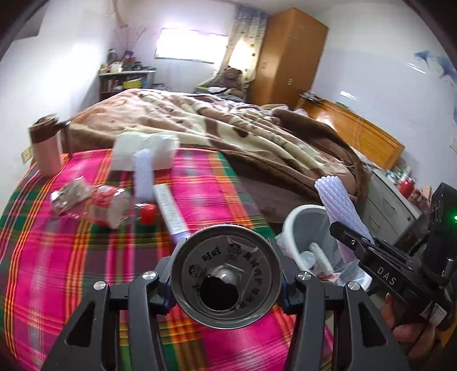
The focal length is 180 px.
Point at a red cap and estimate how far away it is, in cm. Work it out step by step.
Position in the image: (148, 211)
Edges: (147, 225), (149, 203)
Size in the image = sqrt((149 - 147)**2 + (225 - 203)**2) = 22 px
True size ~ 2.9 cm
Depth = focal length * true size / size in the image = 180 * 2.9 / 22 = 23.7 cm
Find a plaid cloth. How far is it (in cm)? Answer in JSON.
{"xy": [81, 259], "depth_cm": 16.9}
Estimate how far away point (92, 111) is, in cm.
59.0
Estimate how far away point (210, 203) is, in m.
0.317
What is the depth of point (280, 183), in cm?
59.5
